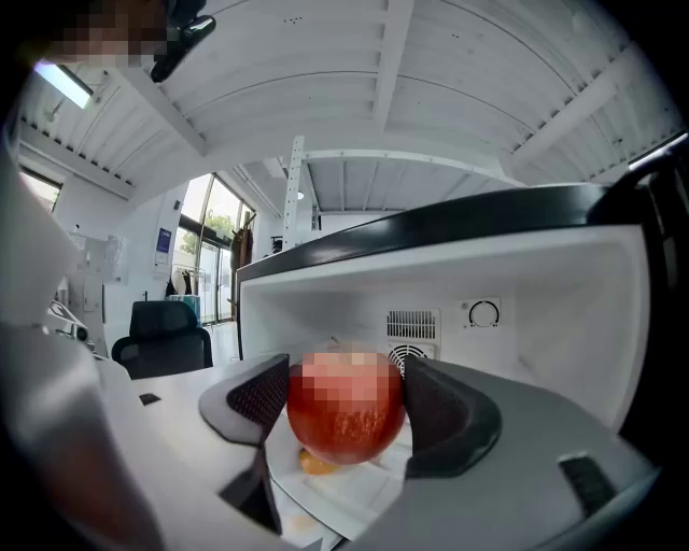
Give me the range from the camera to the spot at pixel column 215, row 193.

The spot at pixel column 215, row 193 appears at a camera distance of 358.6 cm.

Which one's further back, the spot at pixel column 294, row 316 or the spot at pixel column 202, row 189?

Checking the spot at pixel column 294, row 316 against the spot at pixel column 202, row 189, the farther from the camera turns out to be the spot at pixel column 202, row 189.

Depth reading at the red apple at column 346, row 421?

The camera sees the red apple at column 346, row 421 at a depth of 6.4 cm.

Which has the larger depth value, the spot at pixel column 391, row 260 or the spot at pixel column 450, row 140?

Between the spot at pixel column 391, row 260 and the spot at pixel column 450, row 140, the more distant from the lens is the spot at pixel column 450, row 140.

